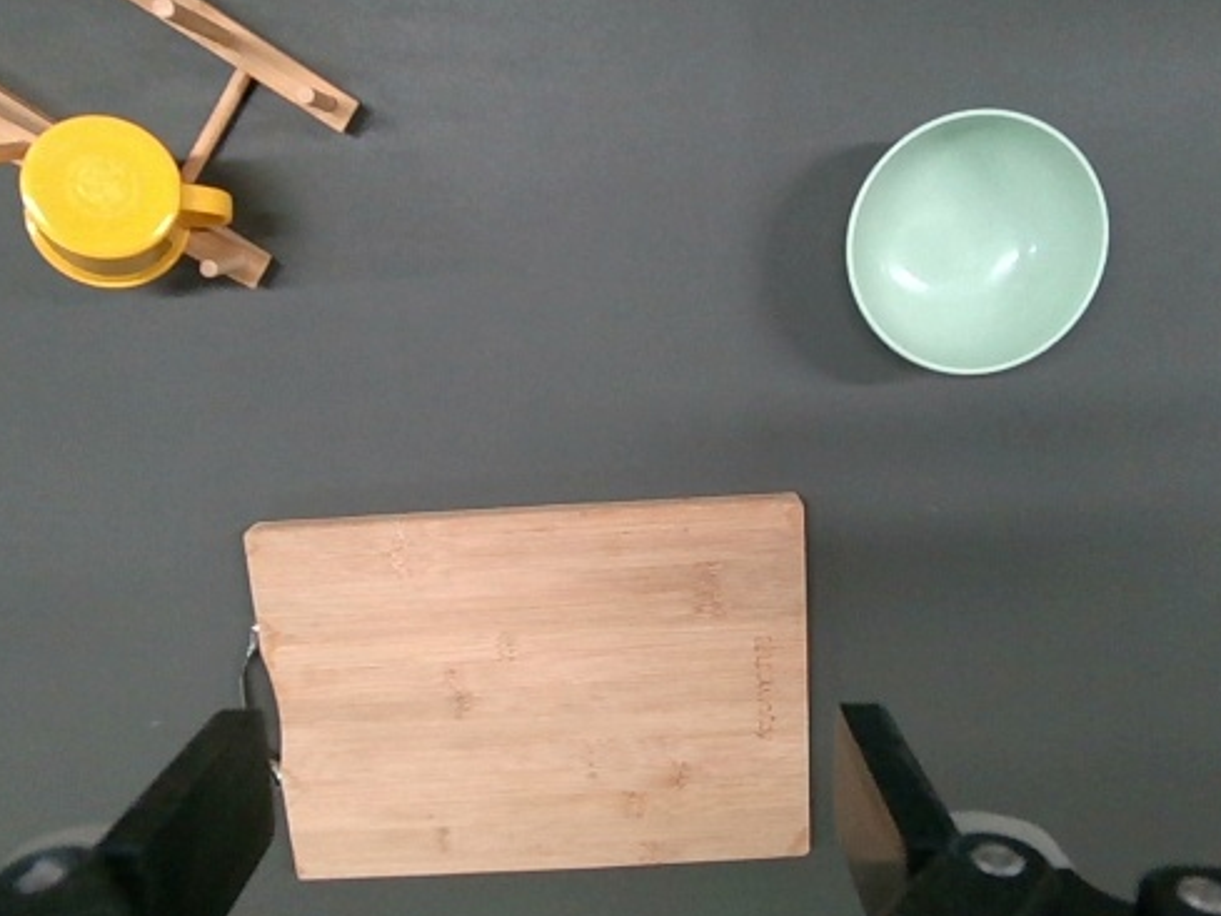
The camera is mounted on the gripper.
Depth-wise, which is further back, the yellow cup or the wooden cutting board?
Probably the wooden cutting board.
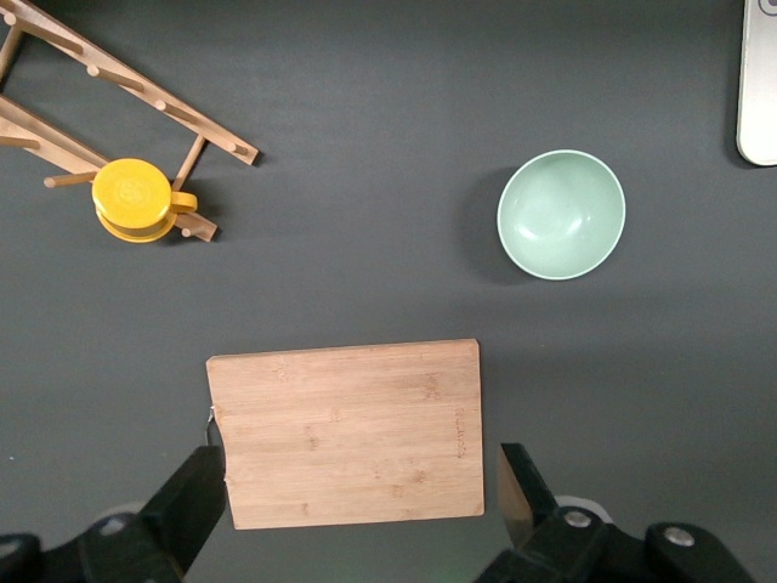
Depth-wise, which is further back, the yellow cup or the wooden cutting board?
Probably the wooden cutting board.
